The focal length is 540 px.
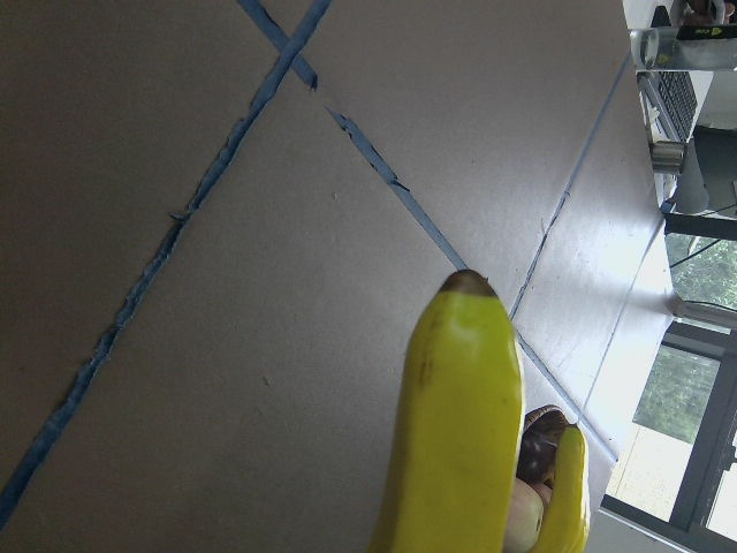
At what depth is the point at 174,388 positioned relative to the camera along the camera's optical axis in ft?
0.944

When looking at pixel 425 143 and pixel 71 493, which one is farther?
pixel 425 143

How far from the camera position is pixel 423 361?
14.0cm

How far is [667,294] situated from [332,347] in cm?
105.2

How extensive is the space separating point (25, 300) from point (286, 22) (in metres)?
0.189

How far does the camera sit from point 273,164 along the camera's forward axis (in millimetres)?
303

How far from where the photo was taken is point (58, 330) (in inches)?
9.29

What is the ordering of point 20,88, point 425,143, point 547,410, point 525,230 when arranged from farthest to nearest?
point 547,410
point 525,230
point 425,143
point 20,88

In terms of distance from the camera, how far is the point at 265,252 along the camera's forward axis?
12.33 inches

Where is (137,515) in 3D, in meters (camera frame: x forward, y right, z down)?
(0.288, -0.125, 0.127)

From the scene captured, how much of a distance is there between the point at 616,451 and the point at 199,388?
109.5 centimetres

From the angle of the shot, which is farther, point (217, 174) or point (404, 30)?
point (404, 30)

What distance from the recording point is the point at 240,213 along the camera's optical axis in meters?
0.294

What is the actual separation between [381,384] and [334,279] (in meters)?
0.115

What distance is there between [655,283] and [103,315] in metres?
1.087

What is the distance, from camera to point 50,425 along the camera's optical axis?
0.795ft

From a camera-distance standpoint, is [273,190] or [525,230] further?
[525,230]

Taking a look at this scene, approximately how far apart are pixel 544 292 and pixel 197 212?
0.479 metres

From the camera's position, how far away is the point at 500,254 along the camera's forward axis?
0.538 meters

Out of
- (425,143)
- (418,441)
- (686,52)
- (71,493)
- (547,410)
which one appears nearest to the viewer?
(418,441)

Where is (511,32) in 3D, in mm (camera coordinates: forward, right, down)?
(462, 123, -213)

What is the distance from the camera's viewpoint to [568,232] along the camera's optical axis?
2.166 feet

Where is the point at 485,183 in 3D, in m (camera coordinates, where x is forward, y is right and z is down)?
(0.484, 0.105, -0.086)
